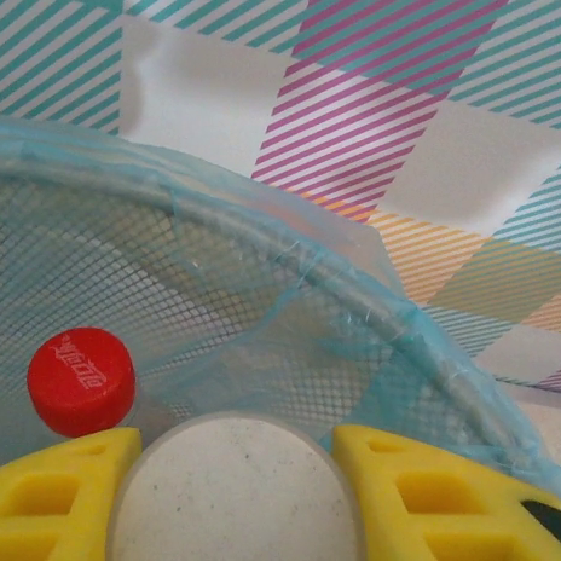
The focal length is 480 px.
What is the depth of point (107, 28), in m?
0.242
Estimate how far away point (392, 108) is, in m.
0.262
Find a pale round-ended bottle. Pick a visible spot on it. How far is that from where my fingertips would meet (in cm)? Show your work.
Where the fingertips would meet: at (236, 452), depth ≈ 9.3 cm
Pale round-ended bottle: at (233, 501), depth ≈ 6.4 cm
Ahead = object depth - fingertip depth = 6.4 - 9.3 = -2.9 cm
Right of the fingertips ≈ -0.1 cm
Down from the fingertips ≈ -0.4 cm
Distance = √(ahead² + right² + down²) = √((-2.9)² + (-0.1)² + (-0.4)²) = 2.9 cm
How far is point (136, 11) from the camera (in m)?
0.234
